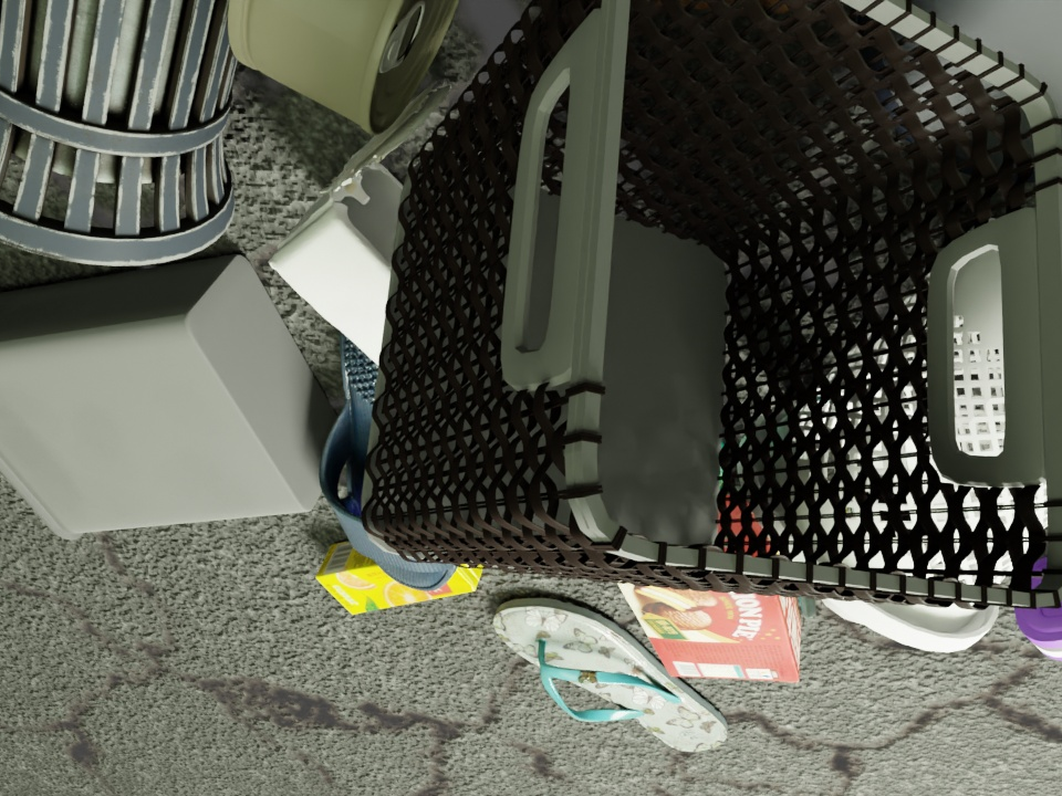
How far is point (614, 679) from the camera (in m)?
0.92
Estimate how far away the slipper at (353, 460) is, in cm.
74.7
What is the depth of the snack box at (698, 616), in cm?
78.0
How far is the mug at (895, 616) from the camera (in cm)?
76.5
